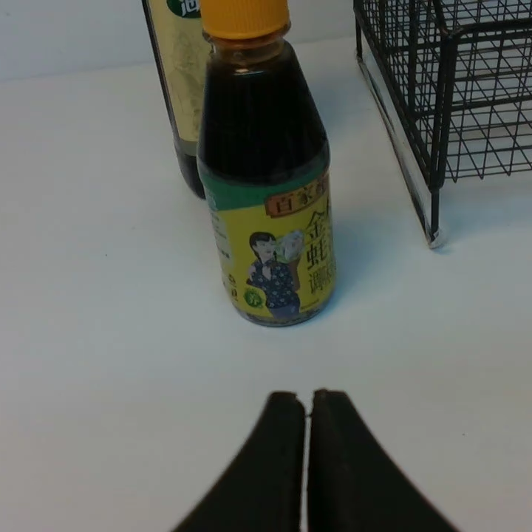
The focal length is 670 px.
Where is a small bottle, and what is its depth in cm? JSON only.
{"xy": [267, 183], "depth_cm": 26.8}
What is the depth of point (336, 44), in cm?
56.3
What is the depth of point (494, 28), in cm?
28.1
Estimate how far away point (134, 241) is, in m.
0.386
